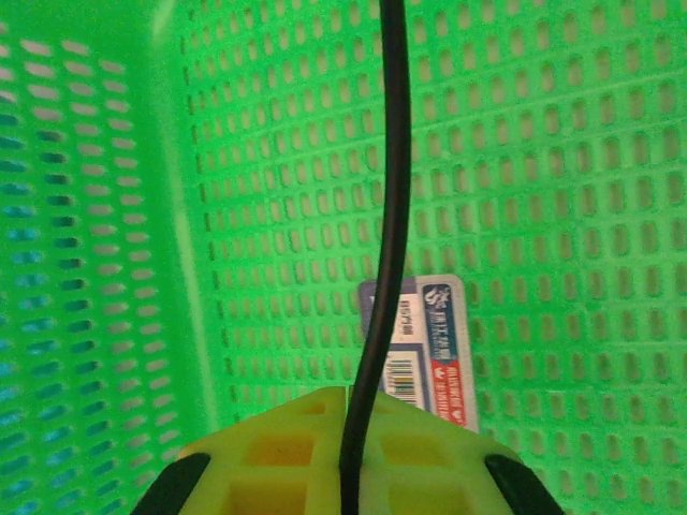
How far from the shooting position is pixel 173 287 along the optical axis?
17.3cm

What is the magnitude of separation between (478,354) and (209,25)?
0.150 metres

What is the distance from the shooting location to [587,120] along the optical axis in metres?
0.113

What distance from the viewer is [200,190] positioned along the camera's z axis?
16.6 cm

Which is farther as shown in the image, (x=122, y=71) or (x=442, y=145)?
(x=122, y=71)

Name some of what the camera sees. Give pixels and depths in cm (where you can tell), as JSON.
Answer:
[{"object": "printed tag", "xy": [429, 343], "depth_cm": 13.5}, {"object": "black cable", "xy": [389, 193]}]

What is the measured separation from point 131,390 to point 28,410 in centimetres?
3.3

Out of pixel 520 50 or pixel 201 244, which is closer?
pixel 520 50

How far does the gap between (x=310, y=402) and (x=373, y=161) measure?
83 mm

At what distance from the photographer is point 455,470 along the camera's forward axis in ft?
0.197

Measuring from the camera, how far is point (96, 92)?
0.154 metres

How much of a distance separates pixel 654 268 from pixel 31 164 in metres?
0.189

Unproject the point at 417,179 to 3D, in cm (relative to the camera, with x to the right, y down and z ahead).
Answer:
(2.4, -2.5, 13.3)

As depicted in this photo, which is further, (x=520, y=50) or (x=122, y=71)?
(x=122, y=71)

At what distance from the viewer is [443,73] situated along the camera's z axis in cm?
12.6

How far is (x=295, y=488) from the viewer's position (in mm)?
58

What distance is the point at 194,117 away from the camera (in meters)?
0.164

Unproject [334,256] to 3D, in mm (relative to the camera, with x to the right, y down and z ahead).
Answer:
(-2, 0, 147)
